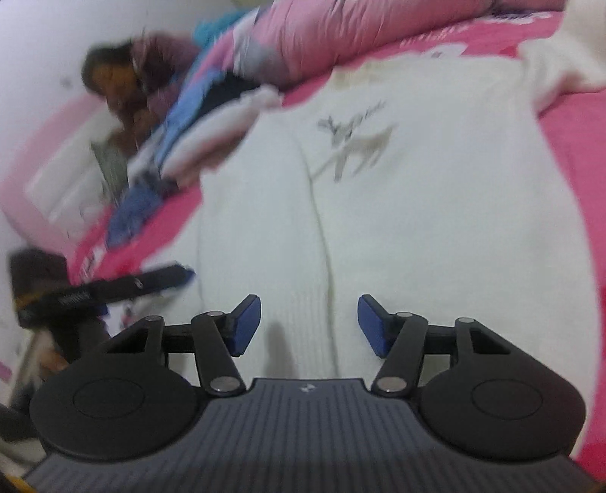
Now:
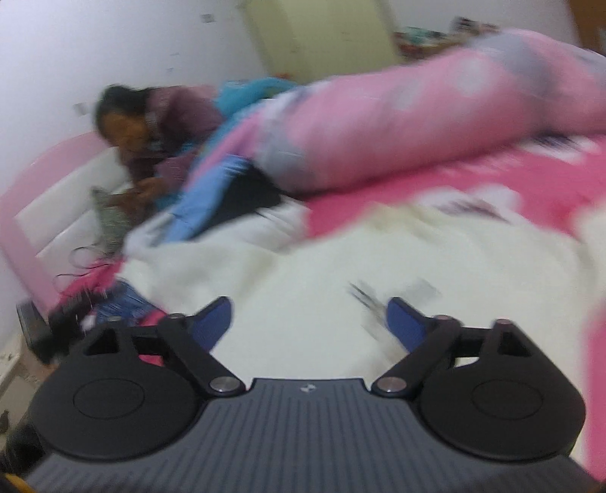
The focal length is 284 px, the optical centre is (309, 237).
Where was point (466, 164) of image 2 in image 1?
[424, 35]
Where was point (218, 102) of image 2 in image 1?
[195, 37]
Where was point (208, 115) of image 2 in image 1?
[186, 48]
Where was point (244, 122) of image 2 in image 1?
[218, 42]
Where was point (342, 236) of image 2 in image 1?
[312, 98]
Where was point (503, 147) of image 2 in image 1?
[458, 20]
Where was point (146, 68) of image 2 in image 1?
[122, 32]
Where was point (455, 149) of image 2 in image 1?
[408, 23]
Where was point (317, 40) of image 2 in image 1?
out of view
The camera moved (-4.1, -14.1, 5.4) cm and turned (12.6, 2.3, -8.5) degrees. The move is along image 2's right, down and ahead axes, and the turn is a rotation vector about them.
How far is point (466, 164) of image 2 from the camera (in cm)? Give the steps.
Same point in image 1: (424, 35)
Lens distortion: too large to triangulate
Depth by eye: about 51.6 cm
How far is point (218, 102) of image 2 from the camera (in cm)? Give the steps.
Same point in image 1: (195, 37)
Lens distortion: too large to triangulate
Depth by eye: about 92.9 cm
